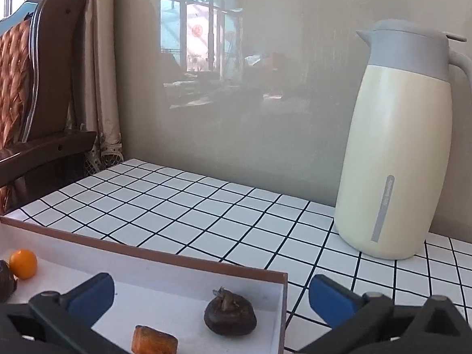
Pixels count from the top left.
Width across the dark fruit at (230, 314), please.
Answer: Close to 42 millimetres.
Estimate the true distance between the cream thermos jug at (396, 157) and the dark fruit at (230, 314).
Answer: Close to 228 millimetres.
What distance is the cream thermos jug from the camera at?
Answer: Roughly 271 millimetres from the viewpoint.
